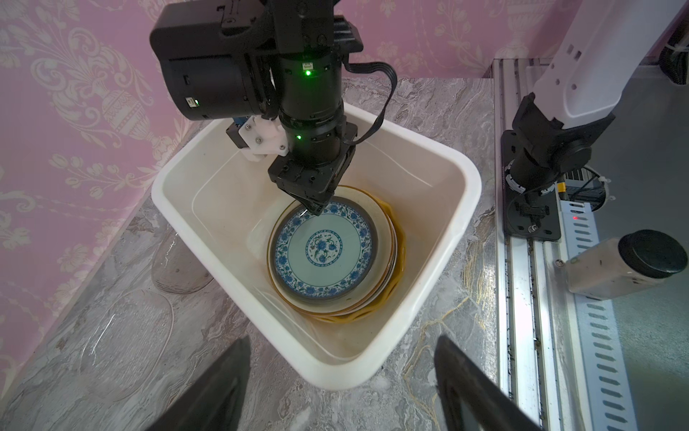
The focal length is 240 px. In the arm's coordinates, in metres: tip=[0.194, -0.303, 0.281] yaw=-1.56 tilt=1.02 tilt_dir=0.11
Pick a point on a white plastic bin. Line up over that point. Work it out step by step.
White plastic bin: pixel (332, 374)
Where the gripper would land: (363, 357)
Offset right in the picture ≈ -0.022 m
Offset up in the picture ≈ -0.010 m
Picture right, in the arm's axes = (cos(yaw), sin(yaw)) = (cos(-1.56), sin(-1.56)) = (0.011, -1.000)
Picture up, in the arm's axes = (-sin(yaw), cos(yaw)) = (1.000, 0.011)
Move = offset right × picture right + offset up × picture up = -0.022 × (0.011, -1.000) + (-0.010) × (1.000, 0.011) = (-0.010, 0.022) m
New position = tip + move = (0.194, -0.303) + (-0.010, 0.022) = (0.184, -0.281) m
Length of the move = √((-0.010)² + 0.022²) = 0.024 m
Lined up before moving (within 0.02 m)? 0.024 ≥ 0.02, so no
